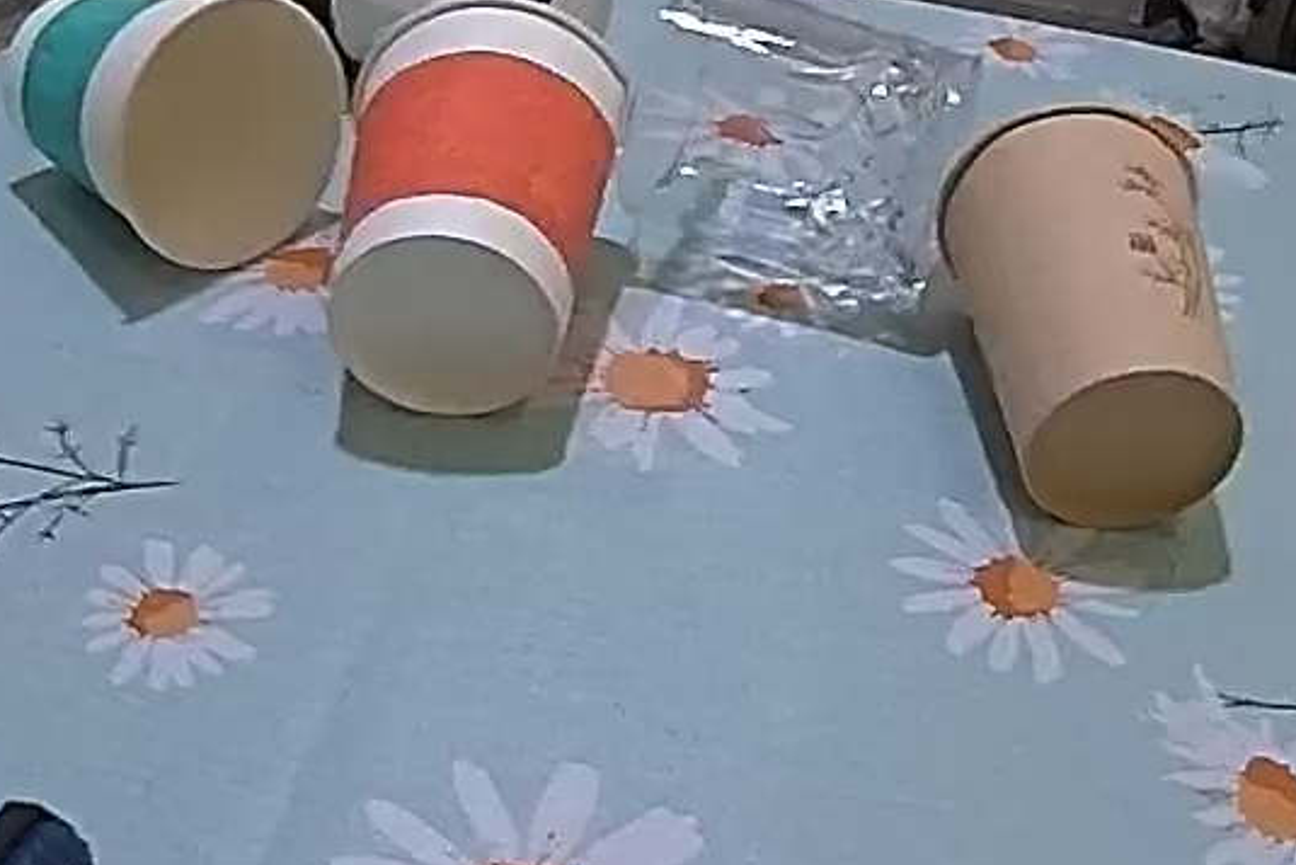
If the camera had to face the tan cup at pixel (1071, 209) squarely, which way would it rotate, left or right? Right.
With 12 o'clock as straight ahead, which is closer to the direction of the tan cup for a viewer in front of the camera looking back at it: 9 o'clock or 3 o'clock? 9 o'clock.
